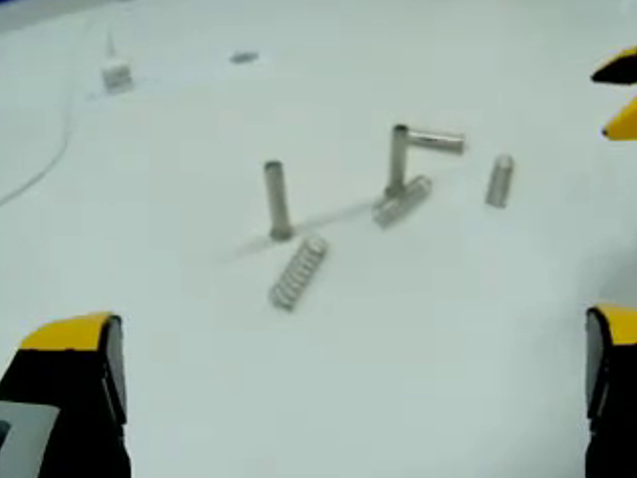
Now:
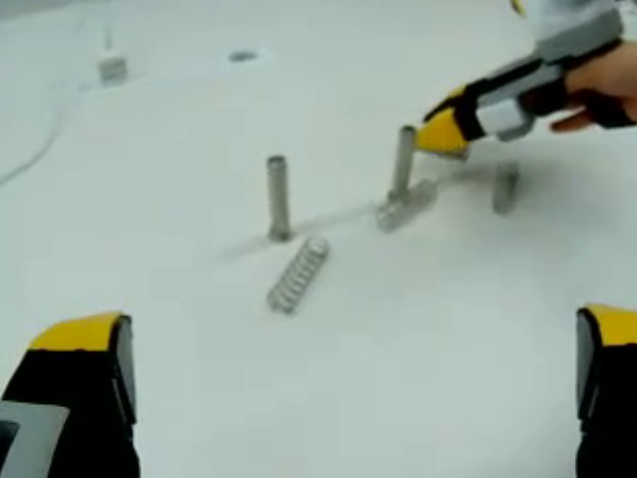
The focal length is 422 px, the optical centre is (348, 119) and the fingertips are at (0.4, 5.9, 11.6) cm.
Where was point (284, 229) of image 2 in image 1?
[285, 229]
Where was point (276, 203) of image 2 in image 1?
[275, 205]
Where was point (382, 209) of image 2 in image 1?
[378, 206]
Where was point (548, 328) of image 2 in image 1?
[542, 320]
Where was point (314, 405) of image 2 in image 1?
[314, 398]
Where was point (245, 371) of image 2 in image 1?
[248, 367]
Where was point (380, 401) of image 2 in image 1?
[376, 393]
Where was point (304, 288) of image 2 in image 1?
[304, 285]
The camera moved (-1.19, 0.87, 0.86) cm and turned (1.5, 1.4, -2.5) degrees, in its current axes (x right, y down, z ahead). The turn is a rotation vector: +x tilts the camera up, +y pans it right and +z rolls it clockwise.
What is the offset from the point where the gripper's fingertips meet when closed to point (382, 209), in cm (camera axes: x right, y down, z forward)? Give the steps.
Same point in image 1: (378, 206)
Lens distortion: small
With the camera's turn undone = (378, 206) rotated by (-1.5, -1.4, 2.5) degrees = (364, 218)
Shift in x = 364 - 382 = -18 px
Pixels from centre = 364 - 348 = 16 px
Depth = (focal length × move right - pixels from centre × move ahead) / shift = (422 × (-1.19) - 16 × 0.86) / (-18) = (-502.18 - 13.76) / (-18) = -515.94 / (-18) = 28.7 cm
Right of the camera = (x - centre x) × depth / focal length = (382 - 348) × 28.7 / 422 = 2.3 cm
Down from the camera = (y - centre y) × depth / focal length = (209 - 119) × 28.7 / 422 = 6.1 cm
From the fingertips = (right, down, depth) - fingertips = (2.3, 6.1, 28.7) - (0.4, 5.9, 11.6) = (1.9, 0.2, 17.1) cm
Is that point where the fingertips would close? no
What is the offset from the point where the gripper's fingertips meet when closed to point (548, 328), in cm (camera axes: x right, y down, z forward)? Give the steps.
Same point in image 1: (542, 320)
Lens distortion: too large to triangulate
Depth by eye ≈ 20.0 cm
Right of the camera ≈ 11.4 cm
Down from the camera ≈ 11.9 cm
From the fingertips = (right, down, depth) - fingertips = (11.4, 11.9, 20.0) - (0.4, 5.9, 11.6) = (11.0, 6.0, 8.4) cm
Is that point where the fingertips would close? no
